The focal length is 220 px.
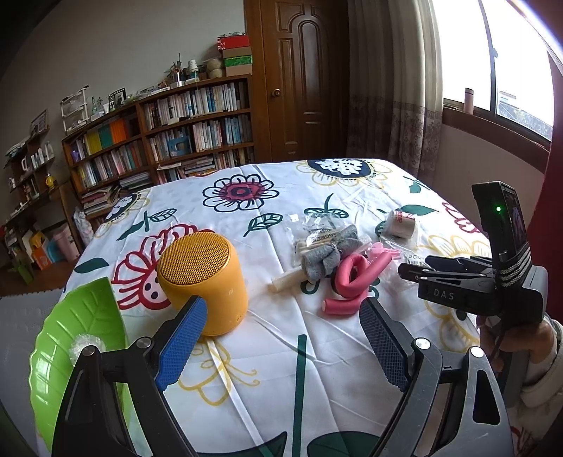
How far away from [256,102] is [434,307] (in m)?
1.699

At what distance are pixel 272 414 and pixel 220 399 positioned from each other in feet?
0.148

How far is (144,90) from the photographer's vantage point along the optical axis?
1096 mm

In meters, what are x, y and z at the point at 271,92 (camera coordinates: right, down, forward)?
(-0.088, -1.134, 1.410)

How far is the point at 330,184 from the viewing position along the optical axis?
426mm

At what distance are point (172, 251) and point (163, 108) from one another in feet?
5.095

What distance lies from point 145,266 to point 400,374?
0.315 m

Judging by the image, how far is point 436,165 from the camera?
1.074m

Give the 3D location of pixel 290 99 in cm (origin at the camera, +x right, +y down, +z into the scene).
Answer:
(6.7, -111.3, 148.4)

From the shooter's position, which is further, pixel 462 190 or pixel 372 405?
pixel 462 190

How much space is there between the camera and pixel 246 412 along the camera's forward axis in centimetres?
13.3

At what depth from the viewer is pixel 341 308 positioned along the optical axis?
198 mm

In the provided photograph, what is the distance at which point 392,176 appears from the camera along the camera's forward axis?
0.465 m

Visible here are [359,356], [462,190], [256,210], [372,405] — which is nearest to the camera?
[372,405]

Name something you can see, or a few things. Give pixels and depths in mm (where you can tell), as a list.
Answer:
- floral tablecloth [246,369]: 164 mm
- zip bag [399,223]: 272 mm
- bent pink foam roller [354,278]
- grey knitted cloth [327,253]: 225 mm
- green leaf-shaped bowl [70,348]
- yellow speaker [202,278]: 144 mm

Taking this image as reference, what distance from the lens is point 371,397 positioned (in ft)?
0.441

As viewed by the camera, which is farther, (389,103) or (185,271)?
(389,103)

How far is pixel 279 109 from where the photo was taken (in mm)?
1508
